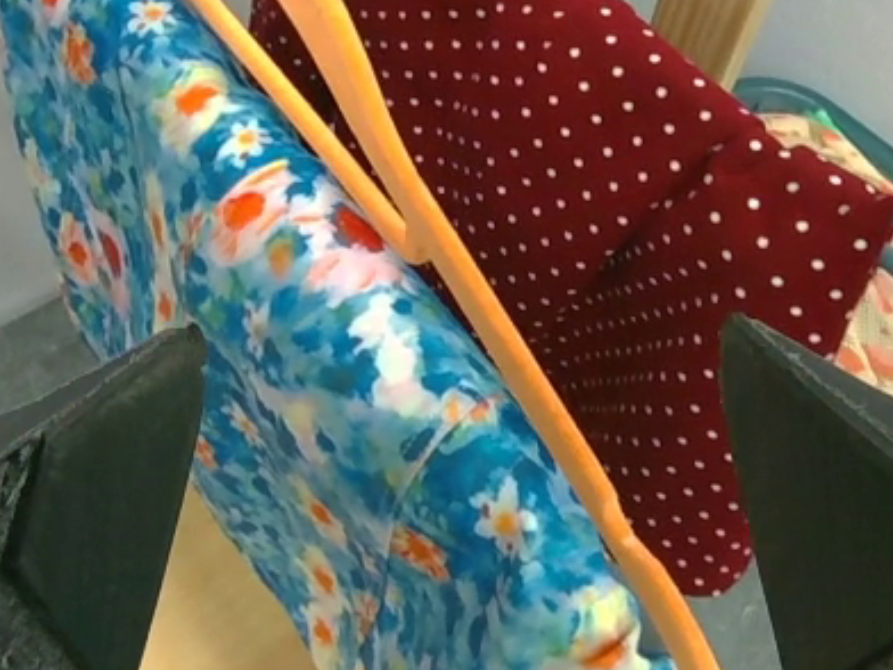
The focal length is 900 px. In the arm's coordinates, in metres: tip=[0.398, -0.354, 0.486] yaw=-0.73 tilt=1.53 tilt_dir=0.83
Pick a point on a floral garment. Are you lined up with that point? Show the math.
Floral garment: pixel (374, 468)
Spot straight below the gripper: (407, 603)
Error right in the picture ≈ -0.013 m
Error up in the picture ≈ 0.027 m
Picture right, in the arm's axes = (cos(yaw), sin(yaw)) = (cos(-0.73), sin(-0.73)) = (0.745, -0.667)
Picture up, in the arm's axes = (-sin(yaw), cos(yaw)) = (0.667, 0.745)
Move = error right * picture right + error up * picture up = -0.013 * (0.745, -0.667) + 0.027 * (0.667, 0.745) = (0.008, 0.029) m
Target = tip + move = (0.398, -0.354) + (0.008, 0.029) = (0.406, -0.325) m
Distance to move = sqrt(0.008^2 + 0.029^2) = 0.030 m
Lined up (within 0.02 m)? 0.030 >= 0.02, so no
